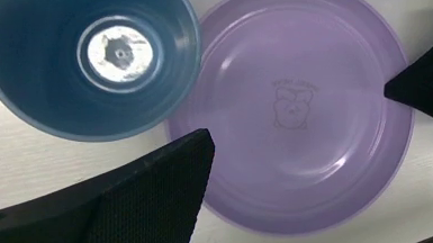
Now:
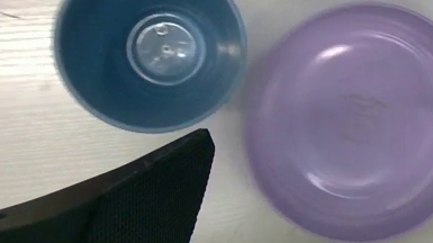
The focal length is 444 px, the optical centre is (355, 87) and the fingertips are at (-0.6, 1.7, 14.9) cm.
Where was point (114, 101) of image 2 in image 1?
[62, 113]
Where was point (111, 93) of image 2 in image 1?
[59, 105]
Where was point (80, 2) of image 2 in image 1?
[11, 5]
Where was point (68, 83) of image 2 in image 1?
[2, 97]
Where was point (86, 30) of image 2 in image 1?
[21, 37]
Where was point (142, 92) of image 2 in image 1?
[96, 101]
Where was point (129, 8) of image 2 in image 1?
[73, 11]
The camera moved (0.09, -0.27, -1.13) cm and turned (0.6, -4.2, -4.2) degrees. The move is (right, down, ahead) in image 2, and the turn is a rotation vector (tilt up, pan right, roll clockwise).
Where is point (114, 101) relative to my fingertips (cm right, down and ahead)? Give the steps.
Same point in image 1: (62, 113)
Lens distortion: small
Corrected for the turn = (62, 113) rotated by (-0.6, 4.2, 4.2) degrees = (105, 97)
Parallax in x = 105 - 114 = -9 px, too small to triangulate
Depth by eye ≈ 24.2 cm
Right of the camera ≈ -13.3 cm
Down from the camera ≈ 0.8 cm
From the fingertips = (right, down, depth) - fingertips = (-13.3, 0.8, 24.2) - (-0.6, 1.7, 14.9) = (-12.7, -0.9, 9.3) cm
If I closed now, would that point be between the fingertips? no
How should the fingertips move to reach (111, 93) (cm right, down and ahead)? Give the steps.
Same point in image 1: (59, 105)
Lens distortion: small
Corrected for the turn = (59, 105) rotated by (-0.6, 4.2, 4.2) degrees = (103, 89)
Parallax in x = 103 - 111 = -8 px, too small to triangulate
Depth by eye ≈ 25.2 cm
Right of the camera ≈ -14.0 cm
Down from the camera ≈ 0.4 cm
From the fingertips = (right, down, depth) - fingertips = (-14.0, 0.4, 25.2) - (-0.6, 1.7, 14.9) = (-13.4, -1.3, 10.3) cm
If I closed now, would that point be between the fingertips? no
